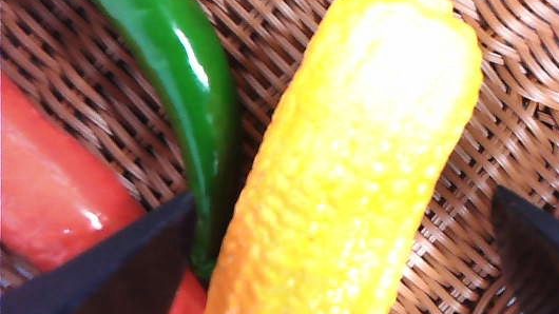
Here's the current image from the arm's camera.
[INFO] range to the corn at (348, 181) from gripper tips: 17 millimeters.
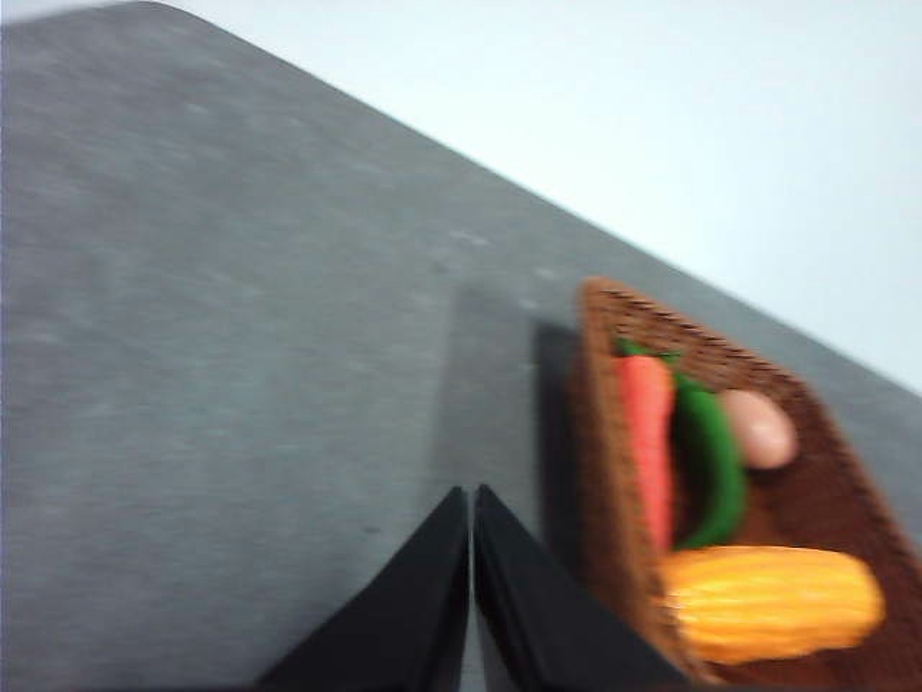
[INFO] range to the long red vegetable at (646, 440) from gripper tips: 241 millimeters.
